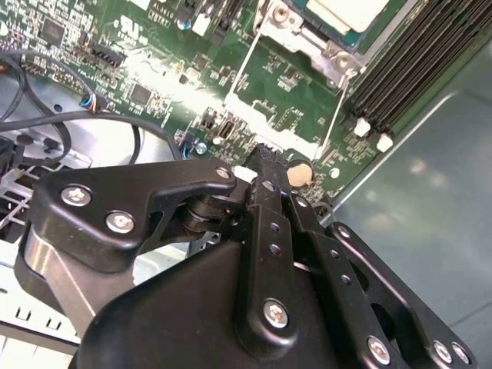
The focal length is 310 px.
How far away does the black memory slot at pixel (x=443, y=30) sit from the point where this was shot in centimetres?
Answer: It's about 17.5 cm away.
